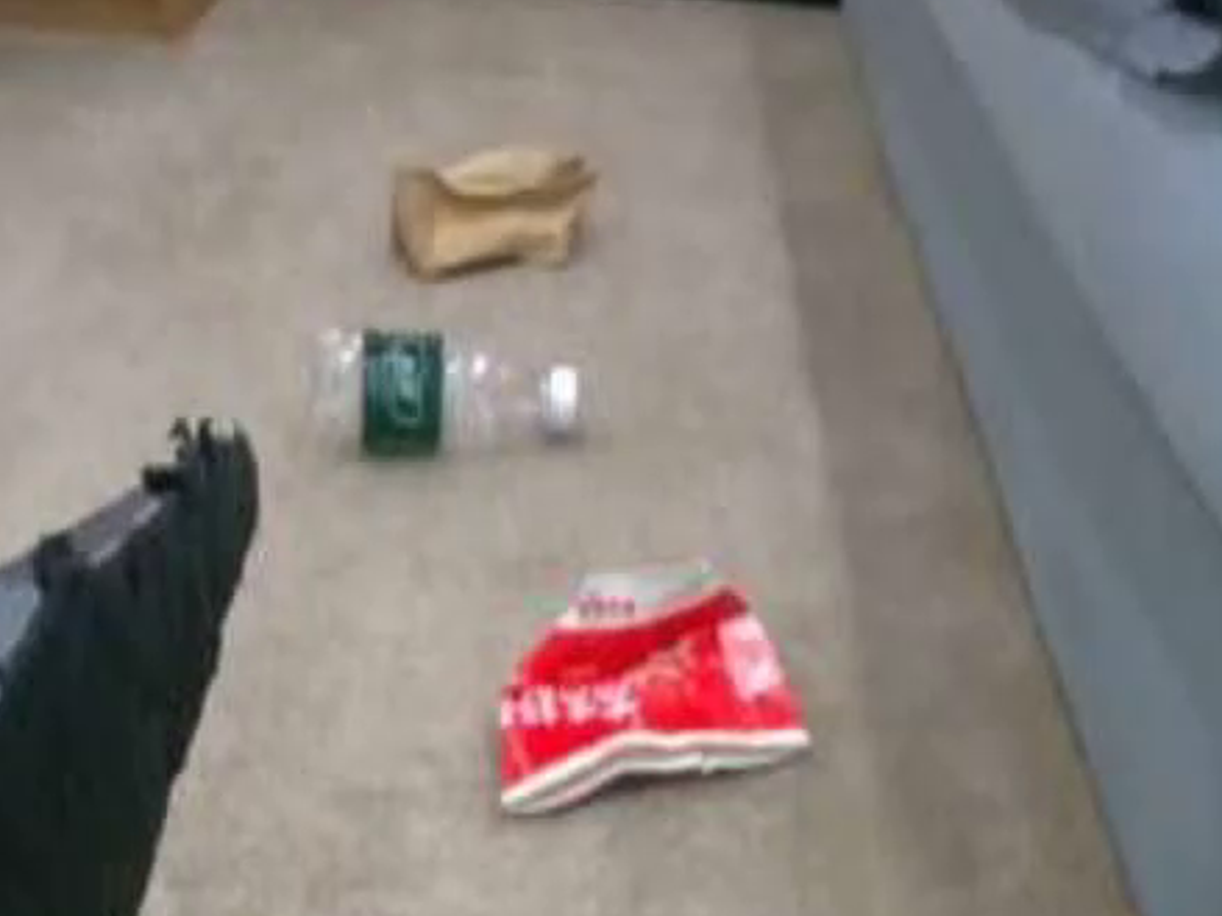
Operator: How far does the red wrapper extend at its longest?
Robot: 15.7 centimeters
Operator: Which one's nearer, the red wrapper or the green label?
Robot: the red wrapper
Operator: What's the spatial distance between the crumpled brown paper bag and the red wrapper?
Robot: 53.5 centimeters
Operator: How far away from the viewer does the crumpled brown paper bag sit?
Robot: 117.0 centimeters
